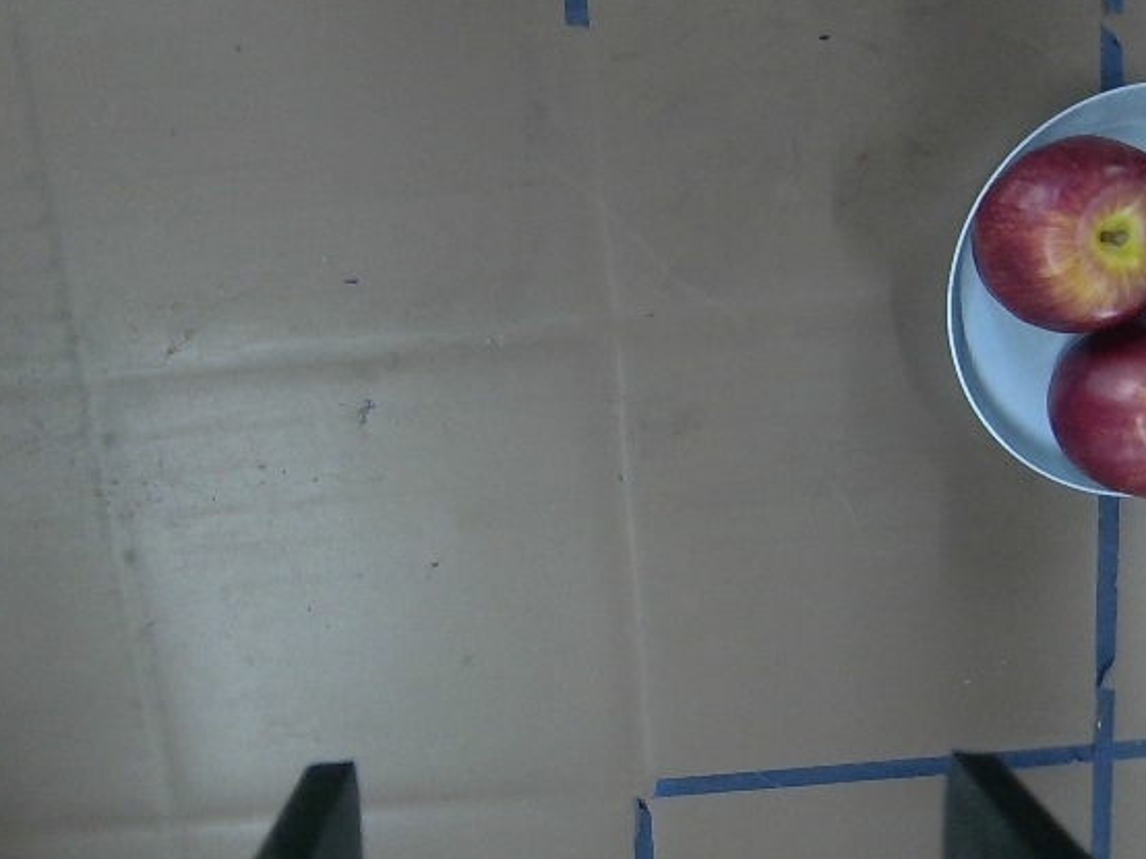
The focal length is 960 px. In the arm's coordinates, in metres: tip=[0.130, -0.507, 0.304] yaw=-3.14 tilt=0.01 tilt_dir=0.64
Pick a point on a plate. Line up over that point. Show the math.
Plate: pixel (1006, 357)
Where the gripper would land: (607, 480)
Offset right in the picture ≈ 0.186 m
Offset up in the picture ≈ 0.056 m
Picture right, in the arm's axes = (cos(yaw), sin(yaw)) = (cos(-3.14), sin(-3.14)) = (-1.000, -0.002)
Picture up, in the arm's axes = (-sin(yaw), cos(yaw)) = (0.002, -1.000)
Move = offset right * picture right + offset up * picture up = 0.186 * (-1.000, -0.002) + 0.056 * (0.002, -1.000) = (-0.186, -0.056) m
Target = tip + move = (0.130, -0.507) + (-0.186, -0.056) = (-0.056, -0.563) m
Distance to move = sqrt((-0.186)^2 + (-0.056)^2) = 0.194 m
Lined up before the move (within 0.02 m)? 0.194 >= 0.02, so no
